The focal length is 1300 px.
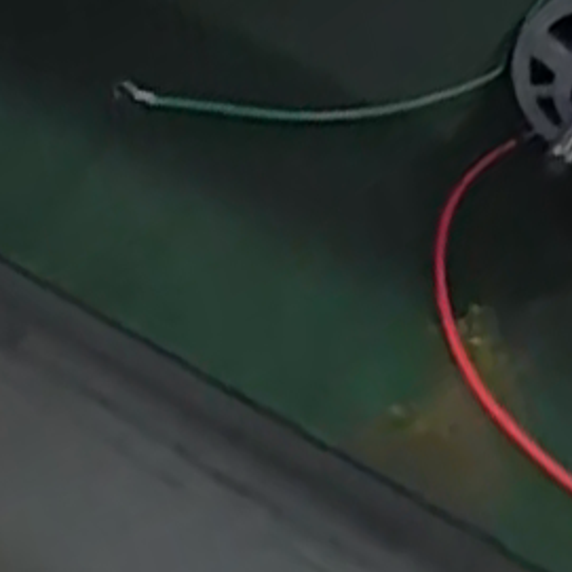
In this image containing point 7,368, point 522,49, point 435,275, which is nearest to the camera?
point 7,368

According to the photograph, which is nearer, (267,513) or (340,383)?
(267,513)

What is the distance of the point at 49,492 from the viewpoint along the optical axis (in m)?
0.41

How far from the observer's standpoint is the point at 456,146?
0.55m

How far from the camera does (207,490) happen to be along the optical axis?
409mm

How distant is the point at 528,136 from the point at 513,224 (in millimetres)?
45

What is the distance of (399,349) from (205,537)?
11.2 cm

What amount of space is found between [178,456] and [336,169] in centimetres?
16.4

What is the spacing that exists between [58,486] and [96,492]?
0.01 meters

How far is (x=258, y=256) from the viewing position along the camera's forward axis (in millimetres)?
490

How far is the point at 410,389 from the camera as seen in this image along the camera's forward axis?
0.46 meters

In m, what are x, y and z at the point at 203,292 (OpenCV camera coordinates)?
(-0.030, 0.002, 0.476)

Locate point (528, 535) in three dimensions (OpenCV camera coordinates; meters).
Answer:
(0.076, 0.079, 0.408)

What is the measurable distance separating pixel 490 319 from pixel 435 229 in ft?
0.14

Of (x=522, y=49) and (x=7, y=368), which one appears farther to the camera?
(x=522, y=49)

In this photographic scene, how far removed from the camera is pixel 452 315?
481mm

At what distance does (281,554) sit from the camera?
0.40m

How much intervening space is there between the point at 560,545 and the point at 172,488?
123 mm

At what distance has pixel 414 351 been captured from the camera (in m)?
0.47

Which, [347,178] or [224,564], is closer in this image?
[224,564]

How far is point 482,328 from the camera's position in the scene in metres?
0.48

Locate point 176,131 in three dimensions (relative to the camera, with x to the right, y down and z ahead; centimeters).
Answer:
(-4.5, -6.3, 53.4)

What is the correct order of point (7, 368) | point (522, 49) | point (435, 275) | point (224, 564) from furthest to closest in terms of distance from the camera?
1. point (522, 49)
2. point (435, 275)
3. point (7, 368)
4. point (224, 564)
